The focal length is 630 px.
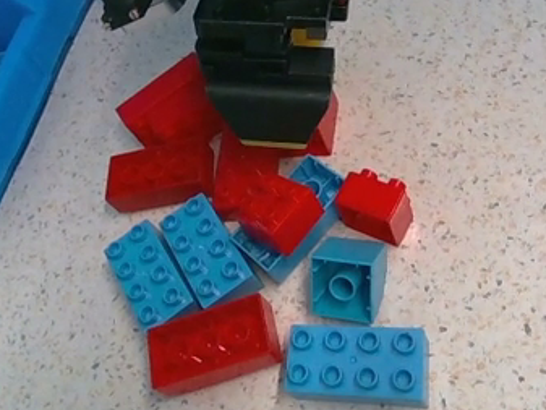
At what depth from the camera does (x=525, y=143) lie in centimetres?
33.4

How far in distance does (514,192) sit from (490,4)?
0.131 metres

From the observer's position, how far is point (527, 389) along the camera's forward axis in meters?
0.282

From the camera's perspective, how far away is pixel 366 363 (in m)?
0.291

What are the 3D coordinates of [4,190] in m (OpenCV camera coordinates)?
(-0.191, -0.011, 0.445)

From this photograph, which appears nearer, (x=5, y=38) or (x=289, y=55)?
(x=289, y=55)

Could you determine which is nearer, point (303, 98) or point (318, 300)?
point (303, 98)

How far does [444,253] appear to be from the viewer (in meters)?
0.322

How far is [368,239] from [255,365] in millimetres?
87

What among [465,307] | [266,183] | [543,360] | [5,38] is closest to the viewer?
[543,360]

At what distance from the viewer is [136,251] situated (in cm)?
36.0

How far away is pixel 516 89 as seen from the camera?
13.77 inches

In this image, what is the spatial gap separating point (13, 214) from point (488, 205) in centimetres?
30.8

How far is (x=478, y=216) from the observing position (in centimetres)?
32.4

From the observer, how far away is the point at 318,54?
0.295 metres

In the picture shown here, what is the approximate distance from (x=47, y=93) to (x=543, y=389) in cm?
39.0

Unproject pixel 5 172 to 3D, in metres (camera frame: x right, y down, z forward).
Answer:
(-0.181, -0.022, 0.424)

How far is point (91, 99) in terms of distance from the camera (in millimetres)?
459

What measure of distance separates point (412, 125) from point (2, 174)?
270mm

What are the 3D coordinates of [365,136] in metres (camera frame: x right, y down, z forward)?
(0.054, -0.040, 0.368)

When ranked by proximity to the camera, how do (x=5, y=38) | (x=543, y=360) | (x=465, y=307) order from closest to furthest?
(x=543, y=360)
(x=465, y=307)
(x=5, y=38)

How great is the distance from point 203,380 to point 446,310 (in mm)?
124
